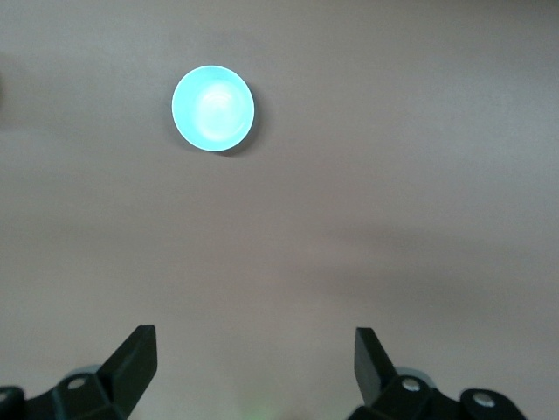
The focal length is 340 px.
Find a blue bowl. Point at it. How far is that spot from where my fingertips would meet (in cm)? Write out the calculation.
Where the fingertips would meet: at (259, 334), depth ~ 16.4 cm
Blue bowl: at (212, 107), depth ~ 52.7 cm
Ahead = object depth - fingertip depth = 52.7 - 16.4 = 36.3 cm
Right of the fingertips ~ -9.7 cm
Down from the fingertips ~ -22.2 cm
Straight-line distance = sqrt(ahead**2 + right**2 + down**2) = sqrt(36.3**2 + (-9.7)**2 + (-22.2)**2) = 43.6 cm
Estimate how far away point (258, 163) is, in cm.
54.3
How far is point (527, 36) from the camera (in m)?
0.496
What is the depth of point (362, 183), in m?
0.545
